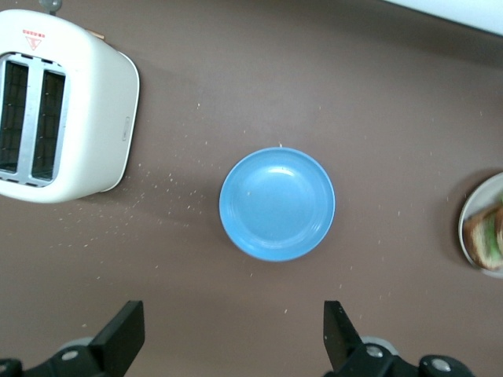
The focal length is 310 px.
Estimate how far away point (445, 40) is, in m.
0.512
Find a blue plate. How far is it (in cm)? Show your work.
Position in the image: (277, 195)
Edges: (219, 204), (335, 204)
Apparent size = 335 - 219 = 116 px
Physical size: about 19.9 cm
Depth = focal length * physical size / apparent size = 310 * 19.9 / 116 = 53.2 cm
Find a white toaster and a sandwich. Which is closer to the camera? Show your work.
White toaster: pixel (71, 88), depth: about 34.8 cm
Sandwich: pixel (482, 229), depth: about 52.8 cm
Compare the depths: 34.8 < 52.8
Answer: white toaster
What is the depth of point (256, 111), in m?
0.520
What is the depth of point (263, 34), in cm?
50.0
